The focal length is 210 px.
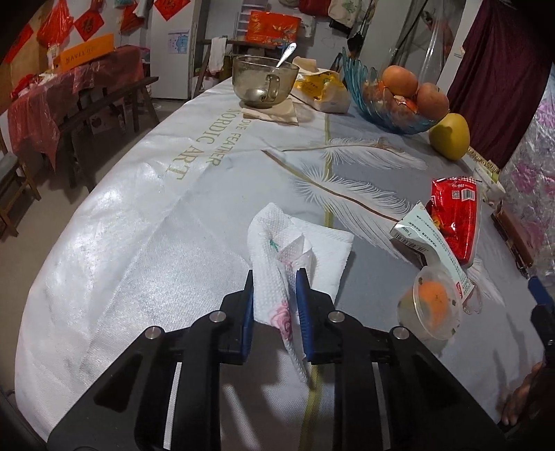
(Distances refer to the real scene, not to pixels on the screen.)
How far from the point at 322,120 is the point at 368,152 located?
10.1 centimetres

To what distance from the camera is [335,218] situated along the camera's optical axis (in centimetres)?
18.2

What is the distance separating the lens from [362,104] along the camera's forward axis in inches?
15.15

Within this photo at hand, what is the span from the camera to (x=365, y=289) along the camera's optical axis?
14.2cm

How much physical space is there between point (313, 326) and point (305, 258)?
0.240ft

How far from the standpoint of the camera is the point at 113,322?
0.090m

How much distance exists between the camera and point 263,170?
20.5 cm

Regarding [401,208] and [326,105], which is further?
[326,105]

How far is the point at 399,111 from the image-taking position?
343 mm

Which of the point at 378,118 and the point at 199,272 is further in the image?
the point at 378,118

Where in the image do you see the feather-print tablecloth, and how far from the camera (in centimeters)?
(138, 215), 14.2 centimeters

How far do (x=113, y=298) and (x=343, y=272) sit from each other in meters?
0.159

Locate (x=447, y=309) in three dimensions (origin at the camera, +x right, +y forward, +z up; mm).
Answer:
(122, 108, -63)

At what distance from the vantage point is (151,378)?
43 millimetres

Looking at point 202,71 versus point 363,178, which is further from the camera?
point 202,71

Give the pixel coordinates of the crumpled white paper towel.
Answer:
(277, 263)

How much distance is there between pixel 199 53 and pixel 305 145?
2.294 metres

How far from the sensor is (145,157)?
0.614 ft

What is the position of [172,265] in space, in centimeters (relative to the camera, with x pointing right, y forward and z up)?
(-6.8, 12.5, -2.8)
